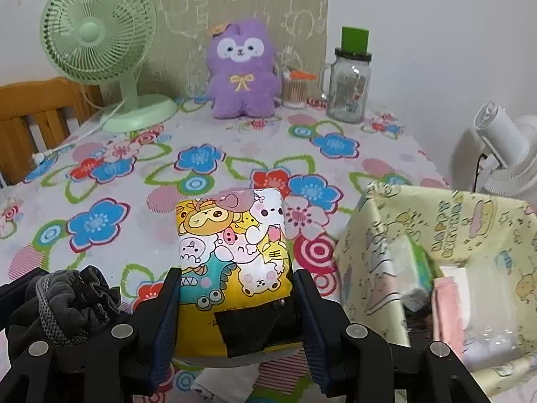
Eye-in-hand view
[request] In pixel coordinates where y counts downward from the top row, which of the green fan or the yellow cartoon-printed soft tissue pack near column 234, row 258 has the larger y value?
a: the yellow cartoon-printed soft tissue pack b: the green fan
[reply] a
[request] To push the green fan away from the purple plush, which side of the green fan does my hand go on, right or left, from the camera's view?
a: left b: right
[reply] b
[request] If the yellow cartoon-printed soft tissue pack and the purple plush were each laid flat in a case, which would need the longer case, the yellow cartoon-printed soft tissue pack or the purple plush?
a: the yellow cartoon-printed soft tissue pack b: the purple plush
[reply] b
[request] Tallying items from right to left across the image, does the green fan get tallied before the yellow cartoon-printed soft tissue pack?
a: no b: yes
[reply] a
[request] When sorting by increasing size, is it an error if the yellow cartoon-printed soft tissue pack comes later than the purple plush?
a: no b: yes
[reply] b
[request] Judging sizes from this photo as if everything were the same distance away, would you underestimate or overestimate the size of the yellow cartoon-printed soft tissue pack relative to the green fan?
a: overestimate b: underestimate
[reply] a
